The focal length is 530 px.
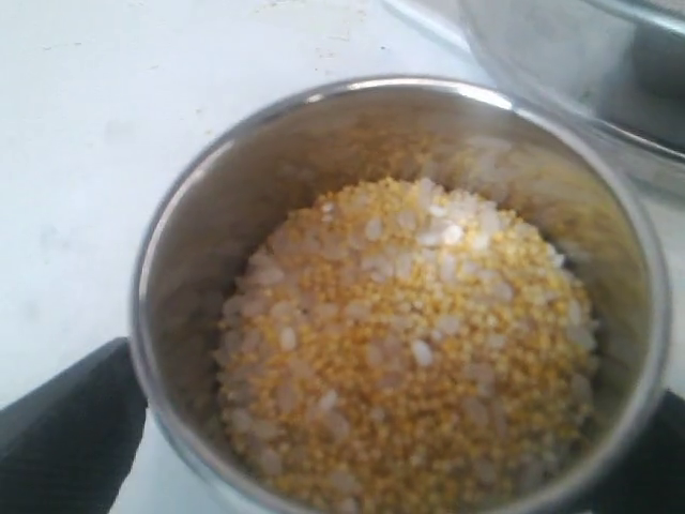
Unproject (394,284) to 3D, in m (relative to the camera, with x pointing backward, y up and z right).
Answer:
(-0.090, -0.009, 0.009)

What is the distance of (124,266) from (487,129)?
0.439 feet

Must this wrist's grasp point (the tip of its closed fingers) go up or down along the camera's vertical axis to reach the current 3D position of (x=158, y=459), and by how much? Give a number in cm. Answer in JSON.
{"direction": "down", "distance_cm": 2.8}

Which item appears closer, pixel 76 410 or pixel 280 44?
pixel 76 410

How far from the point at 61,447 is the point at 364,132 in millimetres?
74

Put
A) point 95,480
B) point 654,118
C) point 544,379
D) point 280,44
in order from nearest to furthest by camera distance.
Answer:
point 544,379, point 95,480, point 654,118, point 280,44

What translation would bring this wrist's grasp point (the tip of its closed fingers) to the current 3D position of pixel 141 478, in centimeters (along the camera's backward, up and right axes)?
(-2.0, -3.2, -5.4)

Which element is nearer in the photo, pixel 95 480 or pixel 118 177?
pixel 95 480

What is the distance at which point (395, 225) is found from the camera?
9.7cm

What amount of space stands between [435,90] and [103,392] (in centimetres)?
8.2

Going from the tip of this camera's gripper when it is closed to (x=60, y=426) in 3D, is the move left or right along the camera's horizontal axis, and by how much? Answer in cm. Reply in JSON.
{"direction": "left", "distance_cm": 4.8}

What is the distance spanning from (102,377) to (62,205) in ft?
0.391

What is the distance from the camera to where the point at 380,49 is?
225 millimetres

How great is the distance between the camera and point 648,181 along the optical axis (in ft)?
0.510

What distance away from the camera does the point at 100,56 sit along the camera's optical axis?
0.839 ft

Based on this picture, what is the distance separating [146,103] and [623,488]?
21.7 cm

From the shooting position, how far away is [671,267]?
0.513ft

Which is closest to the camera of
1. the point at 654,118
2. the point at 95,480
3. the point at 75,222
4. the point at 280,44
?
the point at 95,480

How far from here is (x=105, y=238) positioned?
186 mm

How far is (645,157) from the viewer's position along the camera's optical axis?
143mm

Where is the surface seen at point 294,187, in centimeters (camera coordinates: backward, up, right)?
(-10.3, 0.9, -0.9)

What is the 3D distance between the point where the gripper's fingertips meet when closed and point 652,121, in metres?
0.098

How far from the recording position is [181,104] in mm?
228

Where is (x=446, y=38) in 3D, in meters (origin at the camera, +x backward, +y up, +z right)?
(-0.223, 0.082, 0.045)

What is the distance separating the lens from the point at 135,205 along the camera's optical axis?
0.193 metres

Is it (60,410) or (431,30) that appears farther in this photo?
(431,30)

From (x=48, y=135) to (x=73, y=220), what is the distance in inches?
2.05
